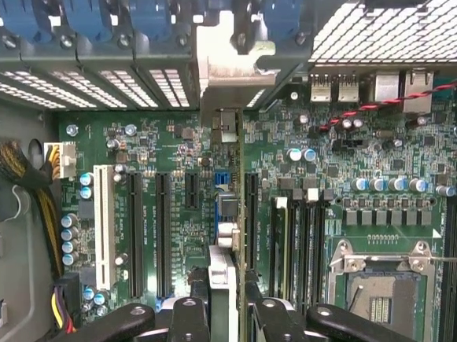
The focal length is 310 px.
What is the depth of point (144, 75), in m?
0.129
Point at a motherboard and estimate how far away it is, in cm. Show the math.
Position in the image: (344, 208)
Edges: (62, 194), (446, 221)
Apparent size = √((446 - 62)² + (221 - 194)²) = 385 px
True size ≈ 27.7 cm
Distance = focal length × true size / apparent size = 310 × 27.7 / 385 = 22.3 cm
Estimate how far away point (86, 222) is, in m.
0.224
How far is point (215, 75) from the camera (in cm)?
10.8
